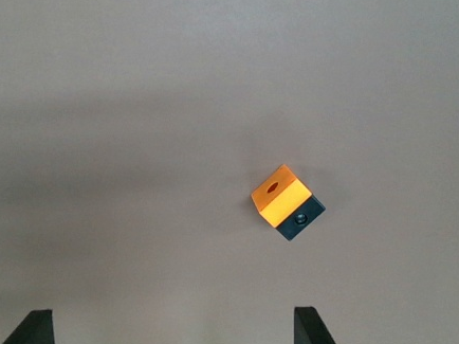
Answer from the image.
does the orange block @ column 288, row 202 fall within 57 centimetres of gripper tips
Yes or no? Yes.
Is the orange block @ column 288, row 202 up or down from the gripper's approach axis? Down.
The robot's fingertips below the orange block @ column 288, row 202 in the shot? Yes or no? Yes.
